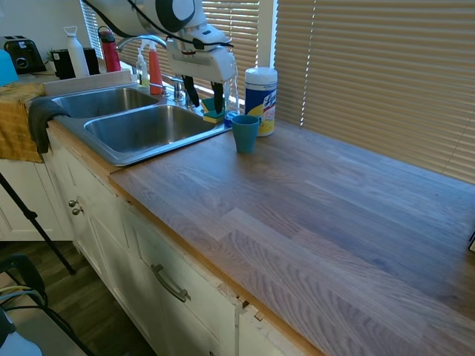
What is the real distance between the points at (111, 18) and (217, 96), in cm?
27.3
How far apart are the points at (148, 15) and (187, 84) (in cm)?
24.9
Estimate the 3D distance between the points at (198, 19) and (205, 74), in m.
0.116
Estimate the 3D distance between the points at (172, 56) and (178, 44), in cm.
9.1
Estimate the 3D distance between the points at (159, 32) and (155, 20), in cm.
3.3
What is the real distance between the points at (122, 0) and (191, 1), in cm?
12.7
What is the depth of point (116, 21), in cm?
57.5
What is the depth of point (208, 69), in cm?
68.2
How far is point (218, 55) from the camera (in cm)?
64.1
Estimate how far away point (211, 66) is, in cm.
66.8
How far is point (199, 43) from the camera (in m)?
0.631
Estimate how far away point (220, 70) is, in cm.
65.3
